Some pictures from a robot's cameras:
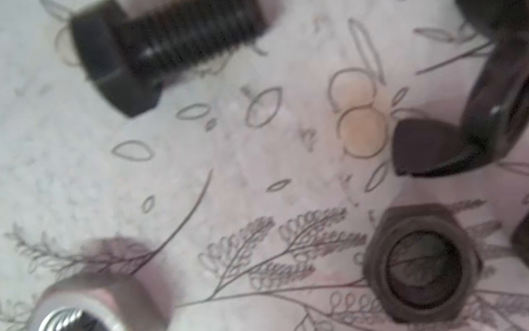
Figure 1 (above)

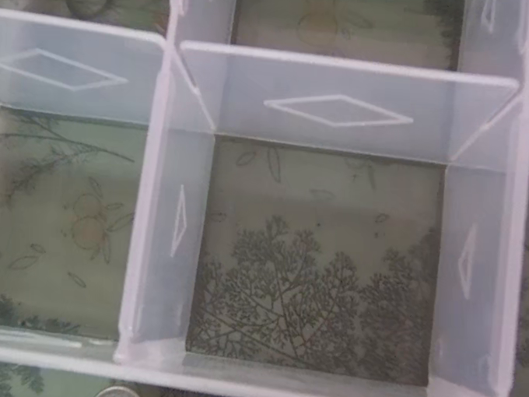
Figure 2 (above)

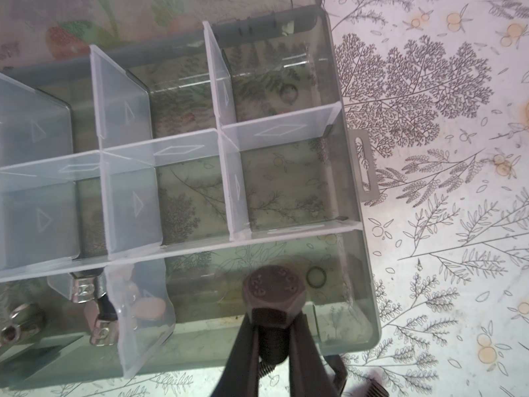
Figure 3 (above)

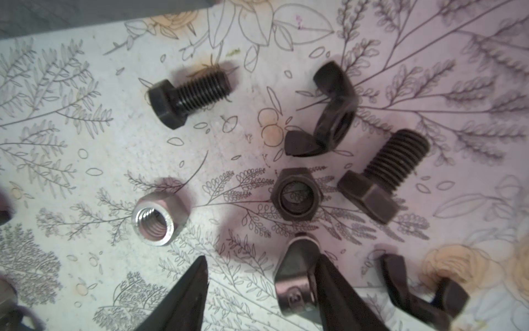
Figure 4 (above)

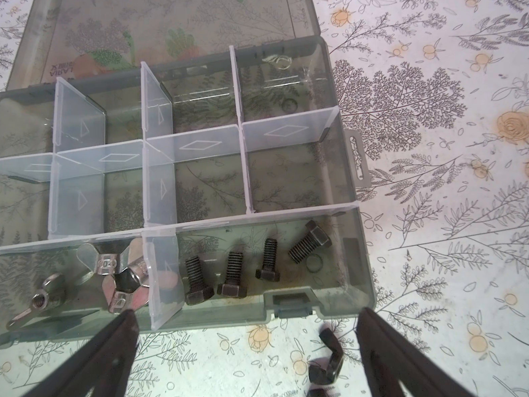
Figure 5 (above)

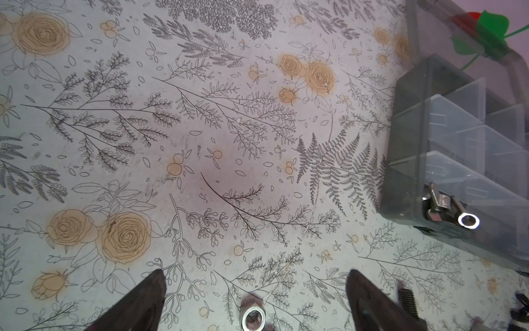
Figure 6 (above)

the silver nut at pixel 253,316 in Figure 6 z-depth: 0.17 meters
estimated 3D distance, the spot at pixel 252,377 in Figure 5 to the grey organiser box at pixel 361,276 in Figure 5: 0.12 meters
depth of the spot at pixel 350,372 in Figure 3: 0.17 meters
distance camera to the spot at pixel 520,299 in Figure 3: 0.16 meters
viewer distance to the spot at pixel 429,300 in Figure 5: 0.20 meters
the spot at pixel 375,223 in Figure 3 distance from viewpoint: 0.17 meters
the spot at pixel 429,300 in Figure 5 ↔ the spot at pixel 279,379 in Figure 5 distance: 0.14 meters
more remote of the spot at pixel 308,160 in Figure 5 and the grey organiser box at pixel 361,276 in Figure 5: the spot at pixel 308,160 in Figure 5
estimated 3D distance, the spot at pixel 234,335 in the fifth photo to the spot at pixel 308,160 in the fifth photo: 0.16 meters
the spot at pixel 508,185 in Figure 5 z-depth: 0.21 meters
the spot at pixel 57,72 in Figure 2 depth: 0.14 meters
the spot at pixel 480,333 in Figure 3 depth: 0.16 meters
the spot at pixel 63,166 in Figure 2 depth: 0.17 meters
